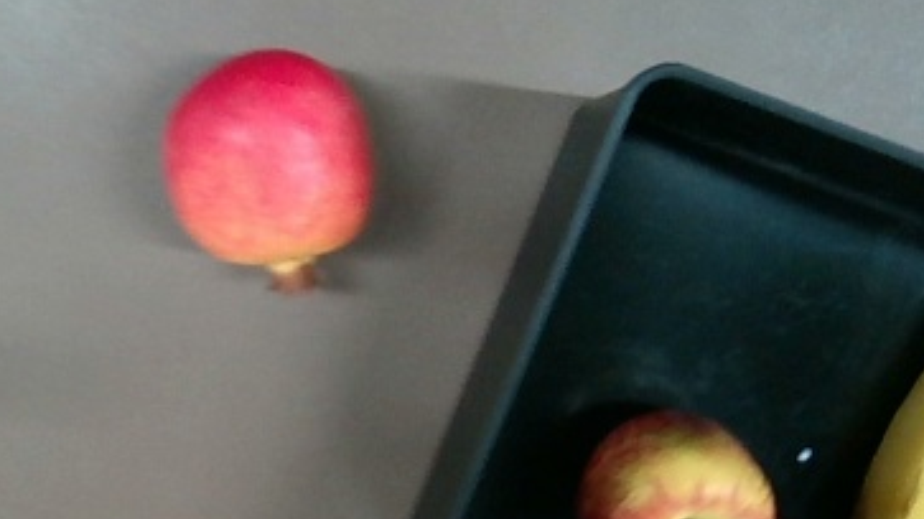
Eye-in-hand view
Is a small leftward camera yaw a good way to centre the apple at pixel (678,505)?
no
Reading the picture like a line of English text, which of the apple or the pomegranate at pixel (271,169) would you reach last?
the apple
